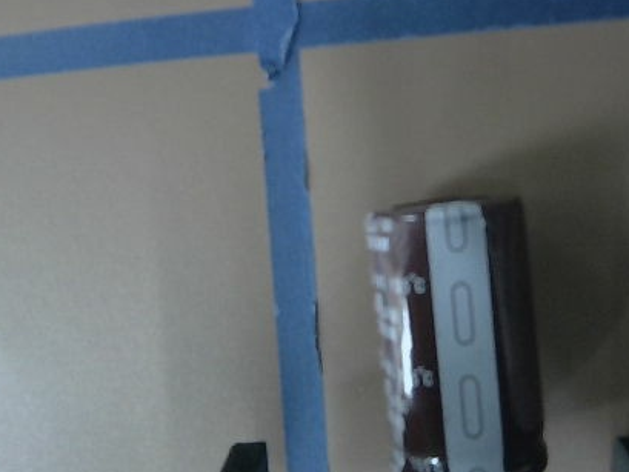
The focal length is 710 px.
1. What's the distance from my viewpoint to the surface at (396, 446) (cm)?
13.2 centimetres.
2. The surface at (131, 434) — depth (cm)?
17.6 centimetres.
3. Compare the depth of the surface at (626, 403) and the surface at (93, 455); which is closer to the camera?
The surface at (626, 403).
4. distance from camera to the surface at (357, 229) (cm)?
15.4 centimetres.
